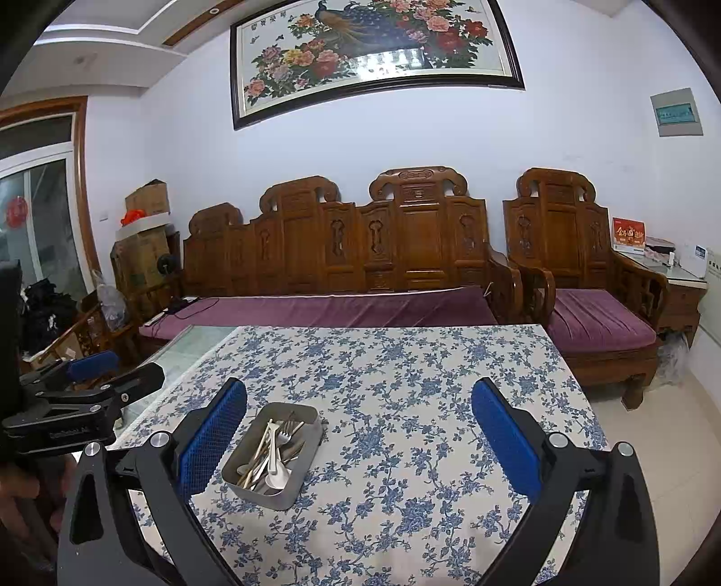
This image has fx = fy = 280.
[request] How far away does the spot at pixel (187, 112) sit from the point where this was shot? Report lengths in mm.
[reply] 1472 mm.
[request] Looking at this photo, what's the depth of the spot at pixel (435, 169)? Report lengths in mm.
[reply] 1300 mm.
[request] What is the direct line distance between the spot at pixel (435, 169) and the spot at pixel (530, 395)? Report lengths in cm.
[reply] 121.2 cm.
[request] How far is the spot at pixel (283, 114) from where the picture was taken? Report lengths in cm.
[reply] 137.6 cm.
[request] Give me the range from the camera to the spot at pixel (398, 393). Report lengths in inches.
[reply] 23.1 in.
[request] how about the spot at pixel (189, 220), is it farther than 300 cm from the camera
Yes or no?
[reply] No.
